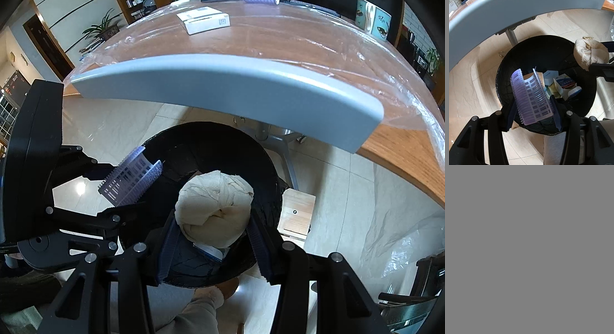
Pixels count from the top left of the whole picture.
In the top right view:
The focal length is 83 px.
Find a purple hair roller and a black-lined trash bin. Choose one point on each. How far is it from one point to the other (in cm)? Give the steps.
Purple hair roller: pixel (531, 96), depth ~ 9.2 cm
Black-lined trash bin: pixel (520, 65), depth ~ 23.9 cm
Offset in the image plane ~ 6.8 cm
Depth offset = 23.9 - 9.2 = 14.7 cm
Distance = sqrt(offset in the image plane**2 + depth offset**2) = sqrt(6.8**2 + 14.7**2) = 16.2 cm
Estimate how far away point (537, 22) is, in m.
1.122
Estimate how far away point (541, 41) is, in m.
0.203
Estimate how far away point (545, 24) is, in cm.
108.2
